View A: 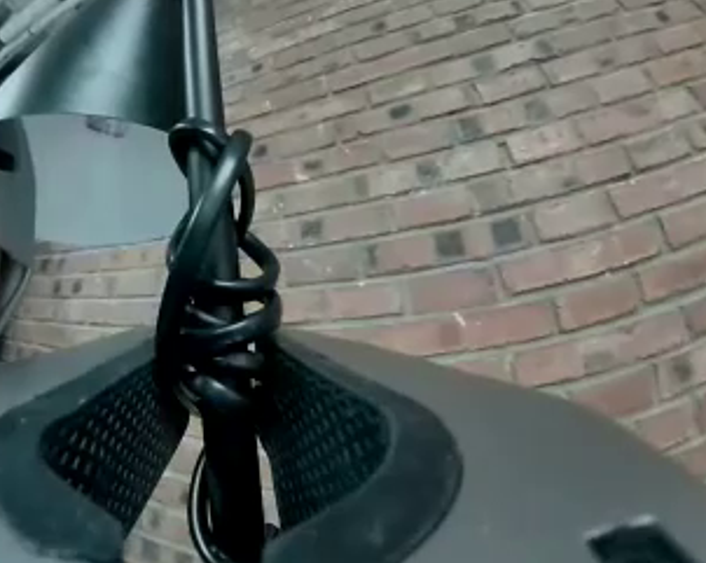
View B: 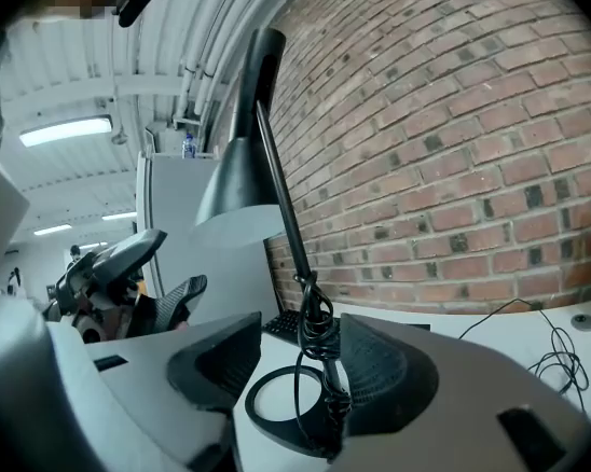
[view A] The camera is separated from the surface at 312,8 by 67.0 cm.
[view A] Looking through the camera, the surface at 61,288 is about 64.4 cm away.
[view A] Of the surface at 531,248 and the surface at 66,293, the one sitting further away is the surface at 66,293.
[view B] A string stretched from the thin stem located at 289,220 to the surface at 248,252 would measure 65.7 cm.
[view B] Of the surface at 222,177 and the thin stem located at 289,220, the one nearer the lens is the thin stem located at 289,220.
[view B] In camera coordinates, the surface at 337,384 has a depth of 12.7 cm.
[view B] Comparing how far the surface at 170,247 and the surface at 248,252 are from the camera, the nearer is the surface at 170,247.
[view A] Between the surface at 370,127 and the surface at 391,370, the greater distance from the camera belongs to the surface at 370,127.
